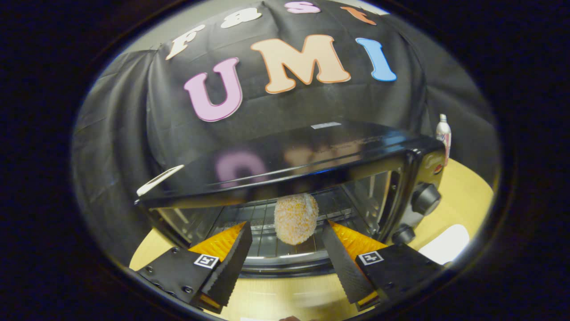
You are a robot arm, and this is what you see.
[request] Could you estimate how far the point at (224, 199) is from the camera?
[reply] ~8.8 centimeters.
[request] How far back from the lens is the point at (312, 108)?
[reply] ~52.7 centimeters.
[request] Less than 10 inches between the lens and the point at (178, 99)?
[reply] No.
